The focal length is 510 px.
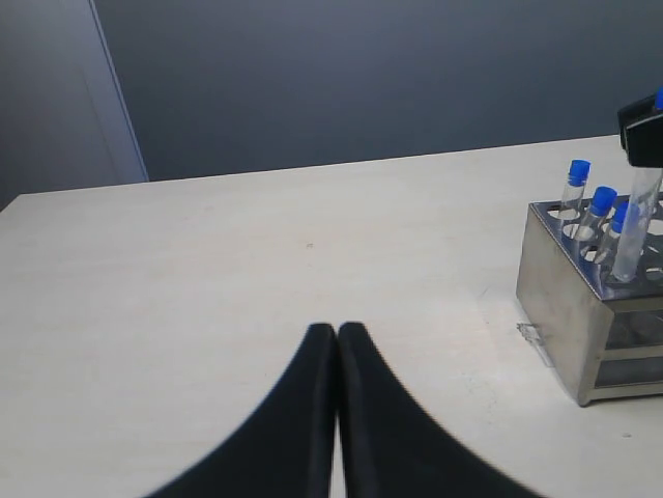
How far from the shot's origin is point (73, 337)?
450 mm

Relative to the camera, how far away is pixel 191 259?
1.787 feet

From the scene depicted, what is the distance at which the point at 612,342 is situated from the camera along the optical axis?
318 millimetres

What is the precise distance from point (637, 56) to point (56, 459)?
3.575 ft

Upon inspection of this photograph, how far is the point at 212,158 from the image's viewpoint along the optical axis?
1053 millimetres

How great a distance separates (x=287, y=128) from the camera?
3.354ft

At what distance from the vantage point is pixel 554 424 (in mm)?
328

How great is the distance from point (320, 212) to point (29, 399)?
0.343 m

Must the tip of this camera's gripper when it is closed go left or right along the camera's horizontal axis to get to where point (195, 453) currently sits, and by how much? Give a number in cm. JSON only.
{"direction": "left", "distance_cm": 8.8}

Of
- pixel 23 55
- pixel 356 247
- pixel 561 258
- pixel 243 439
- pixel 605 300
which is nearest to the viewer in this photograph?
pixel 243 439

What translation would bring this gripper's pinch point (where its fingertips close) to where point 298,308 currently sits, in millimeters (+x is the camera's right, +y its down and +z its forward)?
(-29, 42, 335)

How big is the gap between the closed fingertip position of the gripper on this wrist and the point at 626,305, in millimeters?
250

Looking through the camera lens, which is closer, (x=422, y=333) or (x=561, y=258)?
(x=561, y=258)

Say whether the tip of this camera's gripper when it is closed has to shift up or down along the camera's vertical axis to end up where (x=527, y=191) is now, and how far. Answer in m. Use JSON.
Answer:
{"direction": "up", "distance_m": 0.074}

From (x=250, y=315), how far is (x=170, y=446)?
135mm

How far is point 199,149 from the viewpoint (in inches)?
41.18

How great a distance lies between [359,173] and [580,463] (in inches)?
18.00

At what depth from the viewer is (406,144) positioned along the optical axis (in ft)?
3.443

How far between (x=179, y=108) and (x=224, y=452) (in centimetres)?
100.9

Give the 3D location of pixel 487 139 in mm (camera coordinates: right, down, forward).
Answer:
(325, -178, 1053)

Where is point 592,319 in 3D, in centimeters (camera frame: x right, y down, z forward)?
(15.9, 5.6, 31.3)

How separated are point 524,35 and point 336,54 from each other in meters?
0.347

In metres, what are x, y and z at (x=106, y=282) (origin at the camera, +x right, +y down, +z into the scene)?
(-0.227, 0.058, 0.522)

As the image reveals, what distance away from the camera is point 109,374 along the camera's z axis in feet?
1.333

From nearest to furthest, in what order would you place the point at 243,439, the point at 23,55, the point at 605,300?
1. the point at 243,439
2. the point at 605,300
3. the point at 23,55

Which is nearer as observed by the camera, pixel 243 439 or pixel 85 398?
pixel 243 439

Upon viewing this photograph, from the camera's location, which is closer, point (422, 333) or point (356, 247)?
point (422, 333)
